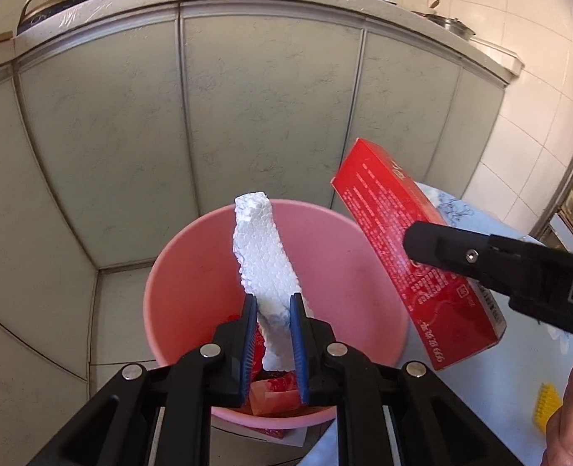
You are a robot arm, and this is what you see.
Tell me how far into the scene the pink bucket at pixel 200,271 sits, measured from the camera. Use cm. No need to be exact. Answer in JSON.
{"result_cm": 27}
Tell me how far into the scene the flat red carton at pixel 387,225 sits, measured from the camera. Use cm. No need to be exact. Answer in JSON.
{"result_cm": 13}
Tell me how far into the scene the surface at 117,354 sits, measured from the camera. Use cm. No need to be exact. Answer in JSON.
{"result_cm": 53}
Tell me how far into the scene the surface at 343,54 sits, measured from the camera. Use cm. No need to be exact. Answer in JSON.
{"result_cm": 47}
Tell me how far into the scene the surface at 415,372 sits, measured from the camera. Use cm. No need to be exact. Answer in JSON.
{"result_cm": 6}
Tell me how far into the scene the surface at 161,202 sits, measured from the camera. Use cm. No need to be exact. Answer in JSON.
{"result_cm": 60}
